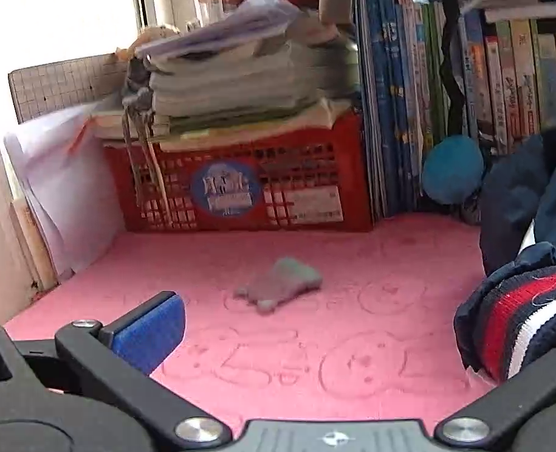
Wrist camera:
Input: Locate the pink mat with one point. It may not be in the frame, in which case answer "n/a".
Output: (x=336, y=281)
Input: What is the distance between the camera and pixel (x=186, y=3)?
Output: 0.754 meters
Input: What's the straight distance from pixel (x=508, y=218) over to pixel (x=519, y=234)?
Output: 0.013 meters
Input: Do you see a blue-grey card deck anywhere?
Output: no
